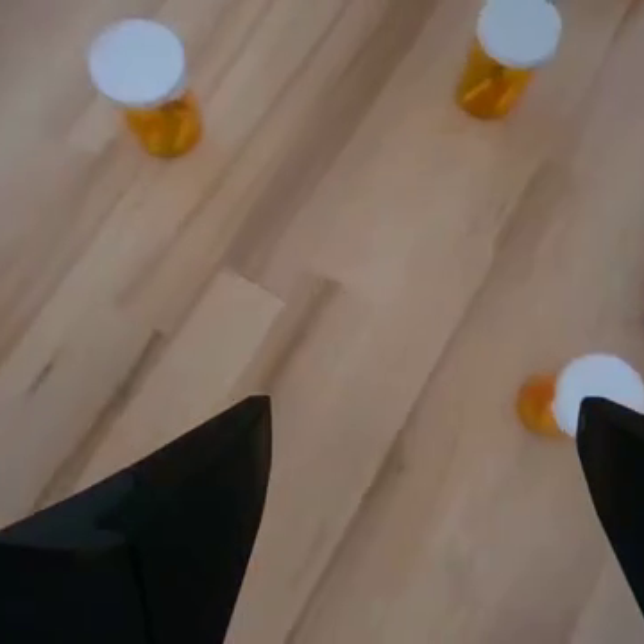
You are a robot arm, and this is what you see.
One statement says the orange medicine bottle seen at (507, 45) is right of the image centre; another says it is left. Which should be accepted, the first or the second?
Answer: the first
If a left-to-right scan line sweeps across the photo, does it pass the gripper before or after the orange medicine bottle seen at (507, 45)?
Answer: before
